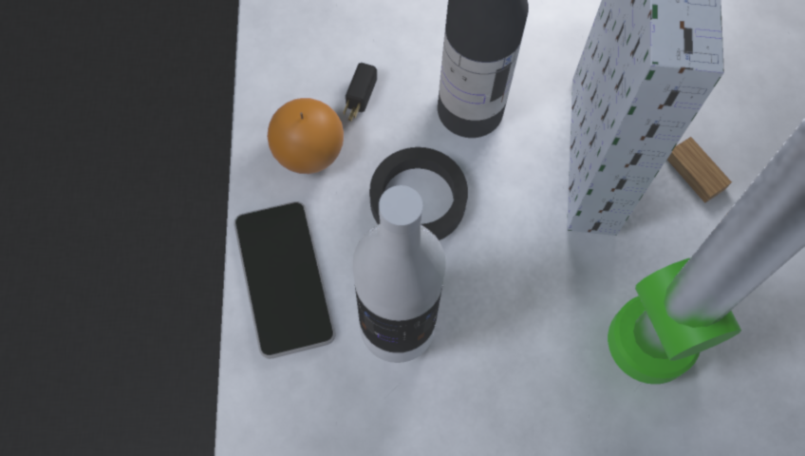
Input: What's the range from the camera to the box near x=636, y=101 (m)? A rough figure will do.
Output: 0.65
Input: Which is nearest the camera out of the spot at x=433, y=29 and the bottle near x=399, y=279?
Output: bottle near x=399, y=279
Input: Estimate how far from the lens the block near x=698, y=169 is. Measure in m. A rough figure will do.
Output: 0.91
Input: What is the depth value of the phone near x=284, y=280 (m)? A rough figure will do.
Output: 0.87
